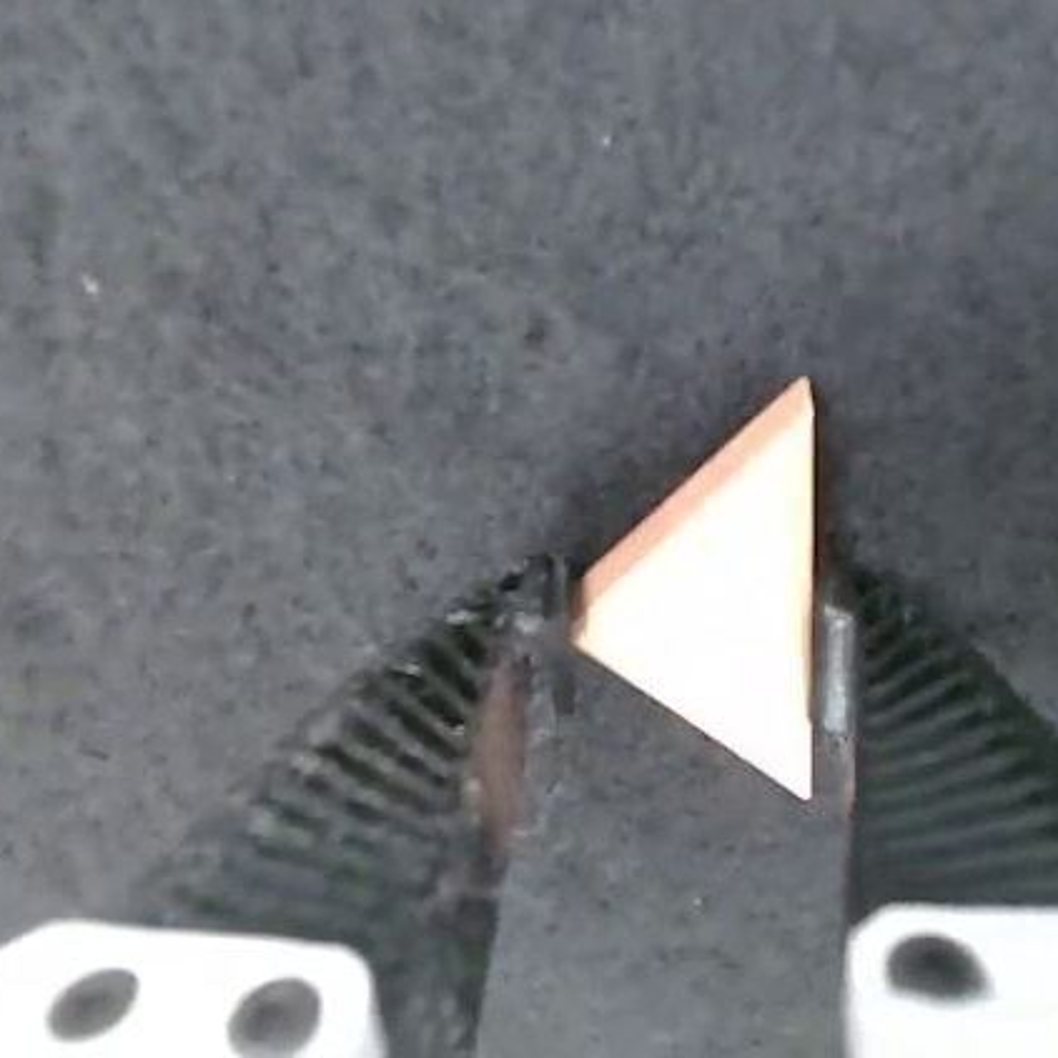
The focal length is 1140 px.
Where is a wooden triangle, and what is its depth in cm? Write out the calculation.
Location: (728, 605)
Opposite edges: (580, 589), (813, 589)
Span in the image = 813 − 580 = 233 px
Physical span ≈ 2.3 cm
Distance = focal length × physical span ÷ span in the image = 1140 × 2.3 ÷ 233 = 11.3 cm
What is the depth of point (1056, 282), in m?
0.097
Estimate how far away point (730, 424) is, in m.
0.106
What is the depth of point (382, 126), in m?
0.093
